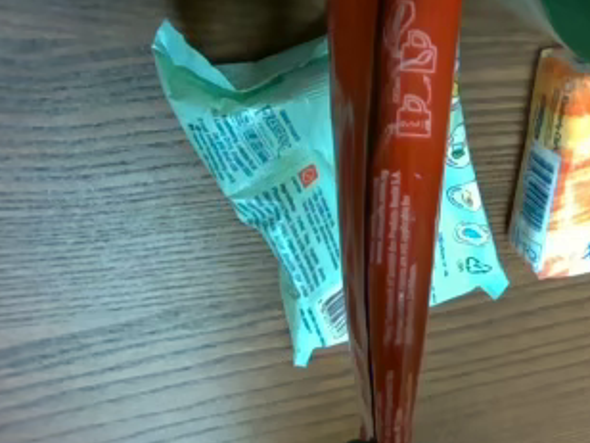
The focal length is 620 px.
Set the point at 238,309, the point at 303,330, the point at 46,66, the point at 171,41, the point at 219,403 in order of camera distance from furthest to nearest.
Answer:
the point at 219,403, the point at 238,309, the point at 303,330, the point at 46,66, the point at 171,41

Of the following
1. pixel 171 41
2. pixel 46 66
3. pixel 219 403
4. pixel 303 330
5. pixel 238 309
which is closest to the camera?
pixel 171 41

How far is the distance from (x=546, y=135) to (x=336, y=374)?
0.126m

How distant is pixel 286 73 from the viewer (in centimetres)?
15.2

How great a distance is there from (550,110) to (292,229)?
8.5cm

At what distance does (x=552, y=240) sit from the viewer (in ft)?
0.629

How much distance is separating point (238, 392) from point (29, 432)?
7.4 centimetres

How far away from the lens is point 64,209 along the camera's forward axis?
18.8 cm

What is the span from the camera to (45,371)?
0.725 ft

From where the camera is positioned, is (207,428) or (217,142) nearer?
(217,142)

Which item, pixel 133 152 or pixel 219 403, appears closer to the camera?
pixel 133 152

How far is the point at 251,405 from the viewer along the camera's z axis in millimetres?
250

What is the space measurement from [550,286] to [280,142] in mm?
149

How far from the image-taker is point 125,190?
188mm

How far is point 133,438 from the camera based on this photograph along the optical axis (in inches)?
9.75

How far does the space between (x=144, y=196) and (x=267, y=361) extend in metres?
0.083

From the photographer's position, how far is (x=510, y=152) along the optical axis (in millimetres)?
202

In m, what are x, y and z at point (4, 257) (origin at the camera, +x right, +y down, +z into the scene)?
(-0.082, 0.011, 0.194)

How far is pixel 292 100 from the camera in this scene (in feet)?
0.479

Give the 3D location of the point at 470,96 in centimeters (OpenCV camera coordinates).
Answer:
(5.5, -3.9, 18.8)

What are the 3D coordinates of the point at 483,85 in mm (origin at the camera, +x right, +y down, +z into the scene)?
(58, -42, 187)

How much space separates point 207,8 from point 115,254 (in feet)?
0.262

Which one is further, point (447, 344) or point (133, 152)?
point (447, 344)
